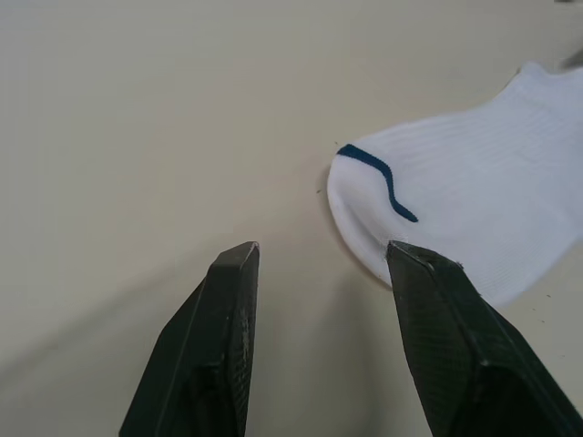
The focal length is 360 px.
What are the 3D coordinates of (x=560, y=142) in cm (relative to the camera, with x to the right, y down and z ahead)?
(13.3, -3.7, 18.0)

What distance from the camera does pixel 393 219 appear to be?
0.129 meters

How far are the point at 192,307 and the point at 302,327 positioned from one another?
4.4 centimetres

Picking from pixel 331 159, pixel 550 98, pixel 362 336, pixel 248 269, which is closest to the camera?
pixel 248 269

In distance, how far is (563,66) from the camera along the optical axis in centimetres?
23.3

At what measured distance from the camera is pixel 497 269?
0.424 ft

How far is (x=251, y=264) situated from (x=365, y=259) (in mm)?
51

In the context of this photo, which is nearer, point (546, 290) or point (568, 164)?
point (546, 290)

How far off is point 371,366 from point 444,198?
0.078 meters

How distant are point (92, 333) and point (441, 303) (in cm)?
8.9

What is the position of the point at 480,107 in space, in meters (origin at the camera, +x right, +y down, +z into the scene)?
(0.098, -0.057, 0.188)

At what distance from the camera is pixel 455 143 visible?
0.549ft

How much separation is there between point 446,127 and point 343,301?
10.9 cm

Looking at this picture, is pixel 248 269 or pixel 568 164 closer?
pixel 248 269

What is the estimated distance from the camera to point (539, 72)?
223 mm

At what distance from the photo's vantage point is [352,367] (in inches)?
3.84

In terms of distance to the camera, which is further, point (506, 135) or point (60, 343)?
point (506, 135)

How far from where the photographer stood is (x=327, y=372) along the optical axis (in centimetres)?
9.5

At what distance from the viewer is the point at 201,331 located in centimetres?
6.2

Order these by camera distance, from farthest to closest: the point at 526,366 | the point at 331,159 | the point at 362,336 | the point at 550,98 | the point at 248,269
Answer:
the point at 550,98, the point at 331,159, the point at 362,336, the point at 248,269, the point at 526,366

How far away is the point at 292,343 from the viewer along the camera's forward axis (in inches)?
3.93

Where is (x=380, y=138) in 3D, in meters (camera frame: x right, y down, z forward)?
(0.038, -0.035, 0.161)
